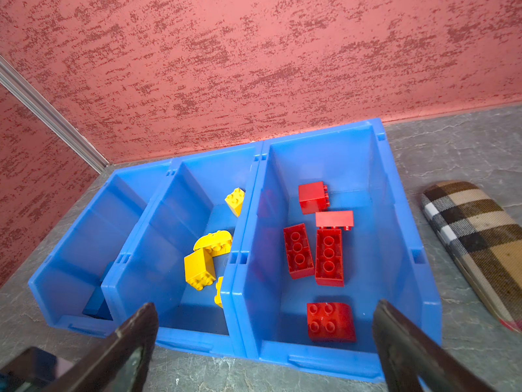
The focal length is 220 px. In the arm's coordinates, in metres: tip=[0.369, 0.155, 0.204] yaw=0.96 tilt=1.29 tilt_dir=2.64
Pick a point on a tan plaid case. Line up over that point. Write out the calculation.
Tan plaid case: pixel (517, 279)
Where the gripper would land: (318, 375)
Gap right in the image ~ 0.186 m
Gap up in the image ~ 0.055 m
Image right, in the arm's axes = (cos(yaw), sin(yaw)) = (cos(0.96), sin(0.96)) = (0.574, 0.819)
Image up, in the arm's axes = (-sin(yaw), cos(yaw)) = (-0.819, 0.574)
Move = gap right * image right + gap up * image up = 0.186 * (0.574, 0.819) + 0.055 * (-0.819, 0.574) = (0.062, 0.184) m
Target = tip + move = (0.369, 0.155) + (0.062, 0.184) = (0.431, 0.339) m
Distance to move = sqrt(0.062**2 + 0.184**2) = 0.194 m
Lined up before moving (within 0.02 m)? 0.194 >= 0.02, so no
